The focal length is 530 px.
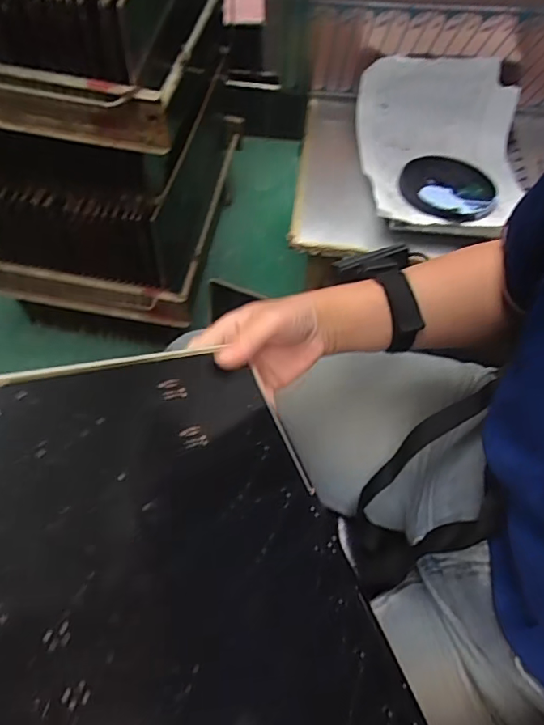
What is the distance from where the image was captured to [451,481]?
0.48 metres

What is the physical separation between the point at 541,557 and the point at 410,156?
0.55 m

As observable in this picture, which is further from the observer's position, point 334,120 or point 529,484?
point 334,120

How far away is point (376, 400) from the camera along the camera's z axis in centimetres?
54.8

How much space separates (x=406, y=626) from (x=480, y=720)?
87 millimetres

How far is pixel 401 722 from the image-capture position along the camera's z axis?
32.9 centimetres

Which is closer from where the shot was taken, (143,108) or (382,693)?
(382,693)

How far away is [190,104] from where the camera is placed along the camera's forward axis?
4.207ft

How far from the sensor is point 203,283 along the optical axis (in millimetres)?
1231

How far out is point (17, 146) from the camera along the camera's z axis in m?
0.75

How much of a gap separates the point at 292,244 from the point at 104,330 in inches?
24.82

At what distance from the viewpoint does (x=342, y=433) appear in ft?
1.76

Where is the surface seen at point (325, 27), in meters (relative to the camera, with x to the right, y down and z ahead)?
(0.061, -0.383, 0.608)

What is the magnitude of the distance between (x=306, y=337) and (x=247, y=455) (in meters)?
0.12

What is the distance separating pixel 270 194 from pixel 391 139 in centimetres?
72.2

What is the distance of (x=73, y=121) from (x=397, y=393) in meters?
0.55

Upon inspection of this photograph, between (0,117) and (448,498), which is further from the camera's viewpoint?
(0,117)

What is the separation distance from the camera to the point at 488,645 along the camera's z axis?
1.397ft

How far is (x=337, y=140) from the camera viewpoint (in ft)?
2.56

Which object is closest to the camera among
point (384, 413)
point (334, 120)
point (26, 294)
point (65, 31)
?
point (384, 413)

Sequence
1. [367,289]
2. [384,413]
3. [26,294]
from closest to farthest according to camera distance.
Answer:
[367,289], [384,413], [26,294]

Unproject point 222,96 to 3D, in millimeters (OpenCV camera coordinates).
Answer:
(-128, -684, 1369)

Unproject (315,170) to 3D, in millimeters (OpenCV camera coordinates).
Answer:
(60, -265, 733)
